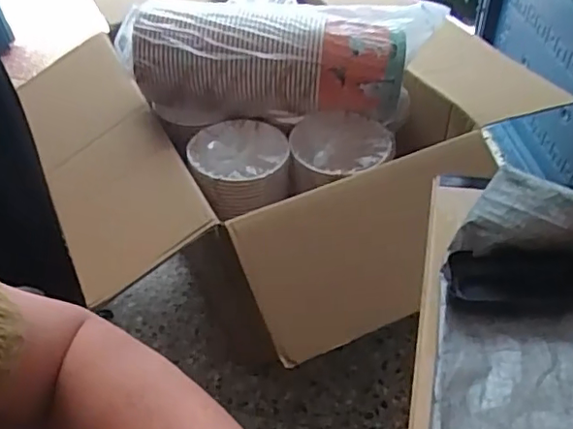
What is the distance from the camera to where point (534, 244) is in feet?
1.557

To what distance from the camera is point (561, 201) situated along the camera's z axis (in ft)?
1.523

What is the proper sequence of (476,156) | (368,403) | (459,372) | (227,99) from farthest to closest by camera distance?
(368,403) > (227,99) > (476,156) > (459,372)

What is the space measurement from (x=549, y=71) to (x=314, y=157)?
2.882ft

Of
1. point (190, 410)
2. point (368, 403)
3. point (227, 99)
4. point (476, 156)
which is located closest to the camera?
point (190, 410)

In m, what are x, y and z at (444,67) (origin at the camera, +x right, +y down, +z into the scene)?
(0.296, -0.276, 1.083)

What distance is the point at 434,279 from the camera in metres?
0.505

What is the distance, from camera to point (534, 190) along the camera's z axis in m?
0.484

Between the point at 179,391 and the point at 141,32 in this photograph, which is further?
the point at 141,32

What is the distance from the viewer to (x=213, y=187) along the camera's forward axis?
0.873 meters

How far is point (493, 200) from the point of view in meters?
0.497

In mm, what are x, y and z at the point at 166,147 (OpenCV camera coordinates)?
(-188, -104, 887)

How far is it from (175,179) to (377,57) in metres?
0.381

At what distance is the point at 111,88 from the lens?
3.325 ft

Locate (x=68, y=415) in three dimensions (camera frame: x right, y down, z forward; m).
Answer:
(-0.115, 0.107, 0.293)

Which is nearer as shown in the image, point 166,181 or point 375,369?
point 166,181

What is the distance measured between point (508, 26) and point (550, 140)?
1.595 feet

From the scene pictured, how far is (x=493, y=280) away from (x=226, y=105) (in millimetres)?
587

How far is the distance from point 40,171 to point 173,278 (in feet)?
1.330

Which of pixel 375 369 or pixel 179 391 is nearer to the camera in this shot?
pixel 179 391

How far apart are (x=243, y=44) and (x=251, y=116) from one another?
0.399ft

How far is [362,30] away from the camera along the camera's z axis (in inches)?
37.56

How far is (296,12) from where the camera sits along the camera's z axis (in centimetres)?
95.5
